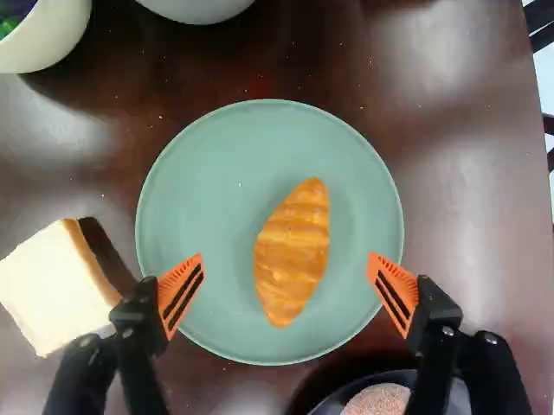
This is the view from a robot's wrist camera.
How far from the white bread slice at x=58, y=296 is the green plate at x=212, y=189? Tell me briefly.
Just about 18.8cm.

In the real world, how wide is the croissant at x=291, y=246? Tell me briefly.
Somewhere near 6.4cm.

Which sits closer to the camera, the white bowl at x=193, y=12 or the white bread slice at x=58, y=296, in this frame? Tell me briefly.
The white bowl is closer.

